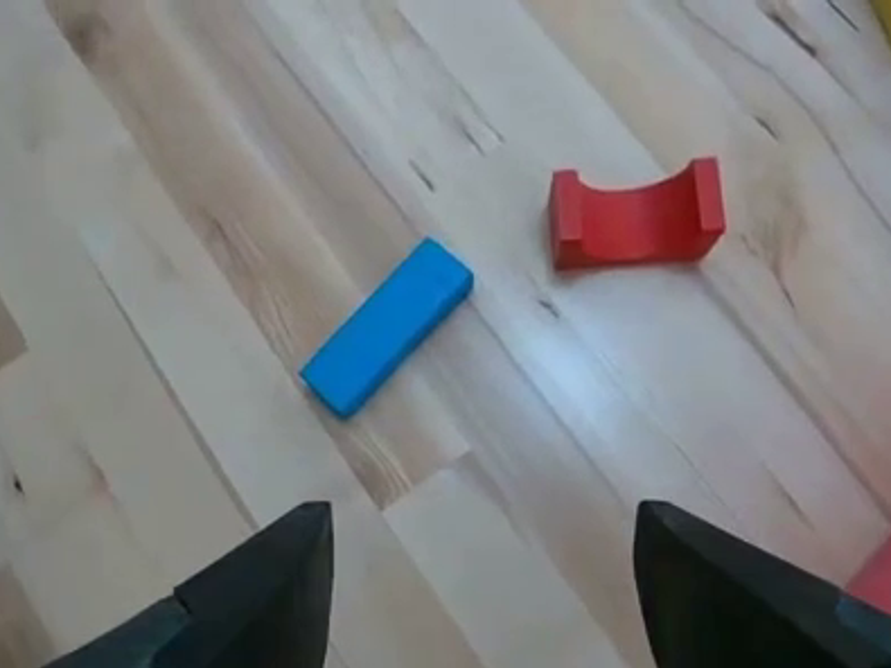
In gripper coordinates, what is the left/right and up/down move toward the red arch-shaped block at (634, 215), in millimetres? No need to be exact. right 77, then up 26
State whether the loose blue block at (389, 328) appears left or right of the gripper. left
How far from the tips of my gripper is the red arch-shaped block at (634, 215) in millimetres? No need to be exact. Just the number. 216
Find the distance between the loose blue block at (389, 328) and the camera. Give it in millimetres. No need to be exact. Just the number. 286
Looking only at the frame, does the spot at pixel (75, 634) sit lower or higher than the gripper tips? lower
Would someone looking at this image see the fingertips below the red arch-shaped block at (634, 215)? yes
